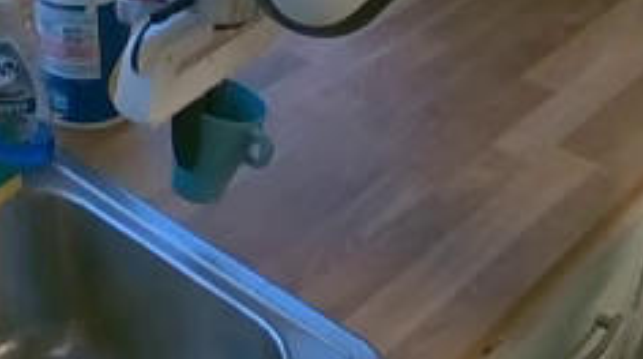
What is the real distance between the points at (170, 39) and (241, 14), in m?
0.066
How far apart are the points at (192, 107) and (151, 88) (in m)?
0.100
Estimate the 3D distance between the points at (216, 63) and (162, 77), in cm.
8.2
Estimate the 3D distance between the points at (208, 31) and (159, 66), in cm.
6.1
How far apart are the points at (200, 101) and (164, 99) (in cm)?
7.8
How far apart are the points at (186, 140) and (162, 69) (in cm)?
14.5
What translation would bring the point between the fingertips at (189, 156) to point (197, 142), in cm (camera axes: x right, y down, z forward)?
0.7, -1.4, -2.3
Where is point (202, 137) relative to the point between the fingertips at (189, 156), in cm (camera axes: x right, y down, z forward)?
1.2, -1.9, -1.9
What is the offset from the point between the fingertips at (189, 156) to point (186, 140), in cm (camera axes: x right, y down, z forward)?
-0.3, -1.7, -2.4
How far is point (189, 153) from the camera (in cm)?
97.9
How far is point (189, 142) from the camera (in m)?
0.971
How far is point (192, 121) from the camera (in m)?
0.951
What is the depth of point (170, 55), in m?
0.843
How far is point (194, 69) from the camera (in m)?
0.888
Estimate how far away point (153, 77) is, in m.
0.844
